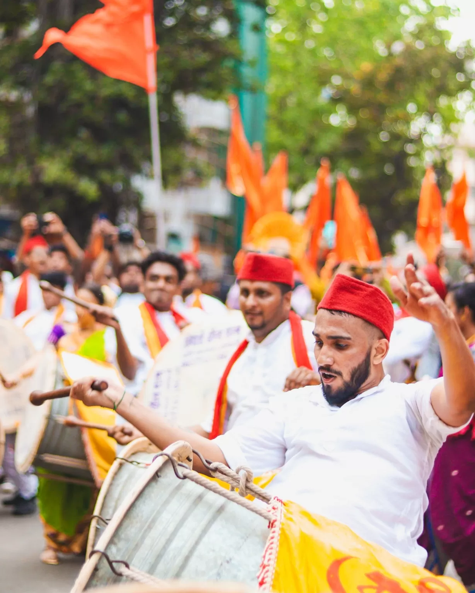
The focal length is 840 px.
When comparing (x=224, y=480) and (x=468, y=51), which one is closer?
(x=224, y=480)

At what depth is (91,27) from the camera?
8664mm

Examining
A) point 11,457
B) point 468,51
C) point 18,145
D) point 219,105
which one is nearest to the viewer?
point 11,457

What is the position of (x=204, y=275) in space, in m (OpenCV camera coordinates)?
(-0.44, -0.29, 11.38)

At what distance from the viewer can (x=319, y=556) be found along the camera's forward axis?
7.10 ft

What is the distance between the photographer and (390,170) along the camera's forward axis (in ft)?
87.8

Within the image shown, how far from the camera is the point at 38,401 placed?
2988 mm

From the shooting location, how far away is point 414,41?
25.2 metres

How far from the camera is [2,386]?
225 inches

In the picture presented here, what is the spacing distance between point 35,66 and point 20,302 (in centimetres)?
803

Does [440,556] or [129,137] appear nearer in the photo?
[440,556]

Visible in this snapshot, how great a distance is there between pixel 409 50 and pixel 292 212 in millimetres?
6338

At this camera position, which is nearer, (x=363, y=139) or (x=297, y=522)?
(x=297, y=522)

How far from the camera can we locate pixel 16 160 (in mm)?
14758

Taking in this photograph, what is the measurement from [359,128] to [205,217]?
12.3 meters

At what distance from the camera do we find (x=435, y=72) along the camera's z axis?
24.6 meters

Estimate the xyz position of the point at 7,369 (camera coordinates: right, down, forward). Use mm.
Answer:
(-1626, 516, 5961)

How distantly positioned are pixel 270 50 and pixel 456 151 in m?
42.2

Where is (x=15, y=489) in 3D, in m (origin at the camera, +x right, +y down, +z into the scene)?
(-1.85, 1.61, 6.99)

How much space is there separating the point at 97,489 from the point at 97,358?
3.18 feet

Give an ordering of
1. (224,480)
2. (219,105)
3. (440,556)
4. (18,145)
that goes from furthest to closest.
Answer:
1. (219,105)
2. (18,145)
3. (440,556)
4. (224,480)

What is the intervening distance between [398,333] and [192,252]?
1066 centimetres

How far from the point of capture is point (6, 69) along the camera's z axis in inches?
588
